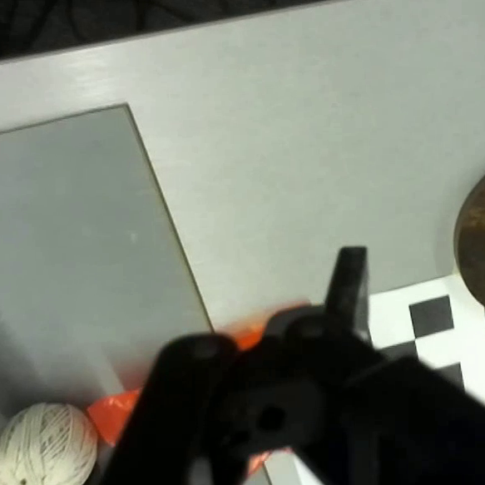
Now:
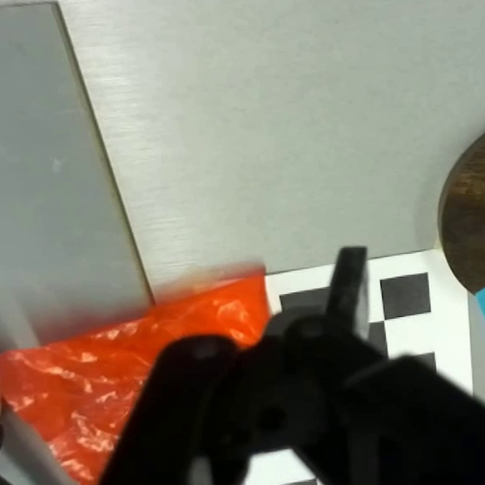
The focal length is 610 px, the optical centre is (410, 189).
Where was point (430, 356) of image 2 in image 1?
[456, 366]
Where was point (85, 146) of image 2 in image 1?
[155, 219]
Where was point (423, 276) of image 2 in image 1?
[445, 298]
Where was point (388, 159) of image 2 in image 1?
[408, 202]
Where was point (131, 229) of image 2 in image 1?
[196, 283]
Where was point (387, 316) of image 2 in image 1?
[417, 335]
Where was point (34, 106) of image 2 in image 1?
[112, 190]
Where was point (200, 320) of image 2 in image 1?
hidden
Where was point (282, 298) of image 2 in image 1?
hidden
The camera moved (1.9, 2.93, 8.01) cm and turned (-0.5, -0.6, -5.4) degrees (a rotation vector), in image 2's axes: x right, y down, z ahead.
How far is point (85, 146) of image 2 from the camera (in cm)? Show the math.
Same point in image 1: (155, 219)
Lens distortion: small
Corrected for the turn = (155, 219) rotated by (0.5, 0.6, 5.4) degrees = (161, 190)
Shift in x = 161 - 85 = 76 px
Pixels from centre = 161 - 410 = -249 px
Depth = (focal length * move right - pixels from centre * move ahead) / shift = (610 * 1.9 - (-249) * 8.01) / 76 = (1159 - (-1994.49)) / 76 = 3153.49 / 76 = 41.5 cm
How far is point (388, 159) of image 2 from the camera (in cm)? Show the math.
Same point in image 1: (408, 202)
Lens distortion: small
Corrected for the turn = (408, 202) rotated by (0.5, 0.6, 5.4) degrees = (413, 197)
Shift in y = 197 - 159 = 38 px
Pixels from centre = 197 - 189 = 8 px
Depth = (focal length * move down - pixels from centre * move ahead) / shift = (610 * 2.93 - 8 * 8.01) / 38 = (1787.3 - 64.08) / 38 = 1723.22 / 38 = 45.3 cm
